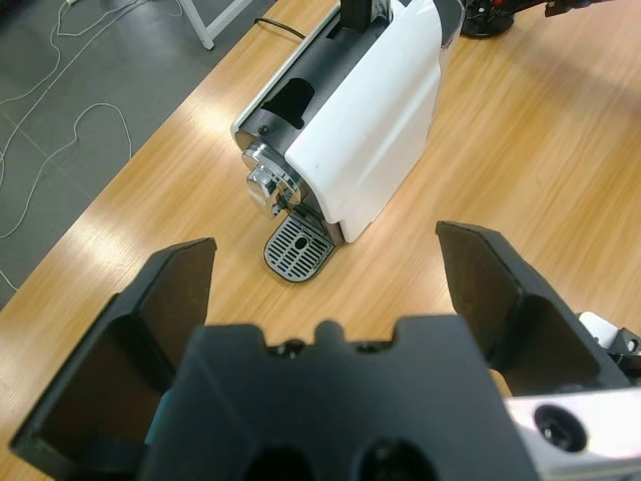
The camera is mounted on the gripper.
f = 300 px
Input: is the spot at (70, 298) closer than 0.7 m to the camera
Output: Yes
Input: please estimate depth for the spot at (529, 83)
[metres] Roughly is fine.
Output: 0.44 m
Input: Say how much deeper the spot at (98, 29) sits than the spot at (255, 198). [metres] Roughly is fine.
Output: 1.57 m
Input: I'd like to know how much farther the spot at (58, 206) is than the spot at (333, 178) from where the camera is. [metres] Roughly is fine.
Output: 1.26 m
Input: what depth is the spot at (380, 355) at
[metres] Roughly is fine.
Output: 0.05 m
Input: Estimate the real-world distance between the spot at (380, 355) and the spot at (255, 198). [metres] Roughly is fine.
Output: 0.25 m
